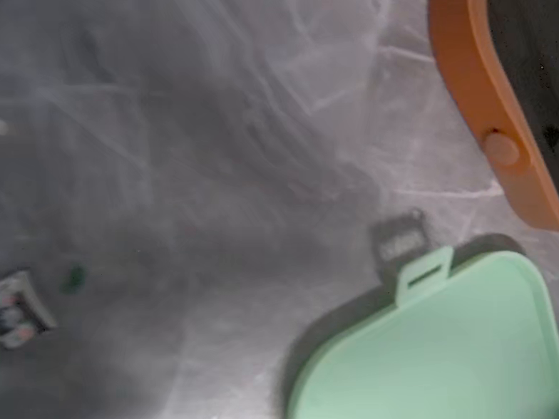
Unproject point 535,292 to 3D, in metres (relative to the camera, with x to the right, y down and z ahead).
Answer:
(0.099, 0.030, 0.167)

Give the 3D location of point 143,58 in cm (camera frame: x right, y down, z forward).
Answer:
(-2.8, -3.1, 11.7)

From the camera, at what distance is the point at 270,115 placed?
0.418 feet

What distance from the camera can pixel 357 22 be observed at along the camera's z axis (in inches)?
5.31

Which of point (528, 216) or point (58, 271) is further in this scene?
point (528, 216)

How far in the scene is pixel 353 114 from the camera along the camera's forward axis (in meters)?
0.14

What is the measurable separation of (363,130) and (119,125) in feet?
0.20

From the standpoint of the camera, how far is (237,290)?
4.98 inches

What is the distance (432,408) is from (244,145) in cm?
10.2

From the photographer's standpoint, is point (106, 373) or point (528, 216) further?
point (528, 216)

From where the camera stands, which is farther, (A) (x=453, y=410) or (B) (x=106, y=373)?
(A) (x=453, y=410)

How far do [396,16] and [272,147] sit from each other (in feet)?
0.17

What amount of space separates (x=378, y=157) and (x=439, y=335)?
0.06 m

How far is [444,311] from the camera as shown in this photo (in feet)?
0.50

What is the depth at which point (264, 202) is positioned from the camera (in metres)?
0.13

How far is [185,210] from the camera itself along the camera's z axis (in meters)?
0.12

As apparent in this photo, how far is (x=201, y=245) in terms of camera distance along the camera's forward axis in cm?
12.3

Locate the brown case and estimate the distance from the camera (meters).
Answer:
(470, 73), 0.135 meters
